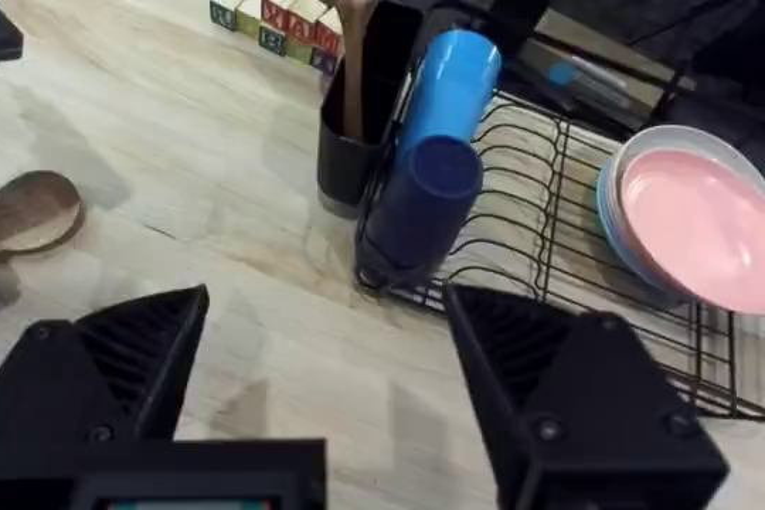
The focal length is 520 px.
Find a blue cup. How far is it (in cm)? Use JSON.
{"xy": [461, 63], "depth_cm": 47.8}
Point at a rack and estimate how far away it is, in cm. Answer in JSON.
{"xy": [533, 252], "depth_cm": 51.7}
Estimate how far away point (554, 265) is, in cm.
51.6
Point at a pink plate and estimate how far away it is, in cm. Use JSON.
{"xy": [694, 207], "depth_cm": 50.9}
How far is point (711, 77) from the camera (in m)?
1.227
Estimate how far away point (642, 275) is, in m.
0.474
